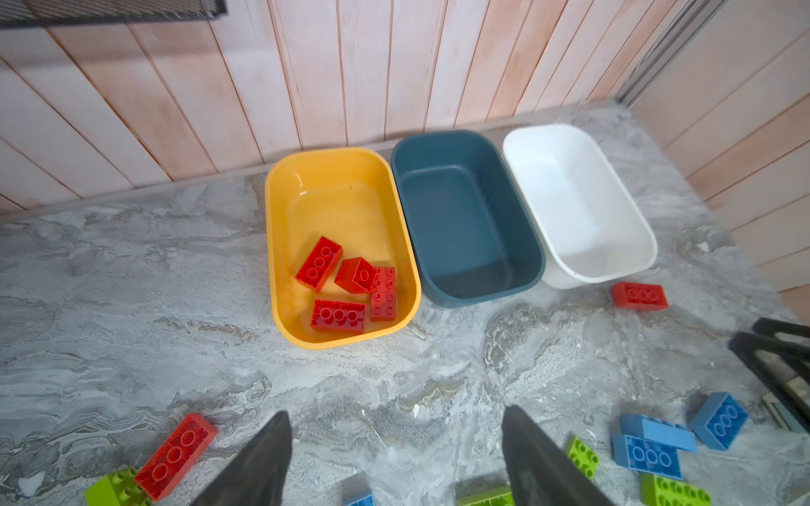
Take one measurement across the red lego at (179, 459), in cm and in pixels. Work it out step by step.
Physical size ≈ 3.6 cm
Endpoints: (162, 444), (190, 468)
Size in pixels = √((190 - 162)² + (468 - 444)²) = 37 px
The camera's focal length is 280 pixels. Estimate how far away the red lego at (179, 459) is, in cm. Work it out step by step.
Depth = focal length · physical size / size in pixels = 280 · 3.6 / 37 = 27.2 cm
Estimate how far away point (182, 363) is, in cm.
32.8
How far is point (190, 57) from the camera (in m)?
0.318
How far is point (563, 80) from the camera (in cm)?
53.9
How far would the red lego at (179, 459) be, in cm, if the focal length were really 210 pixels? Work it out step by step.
Depth = focal length · physical size / size in pixels = 210 · 3.6 / 37 = 20.4 cm
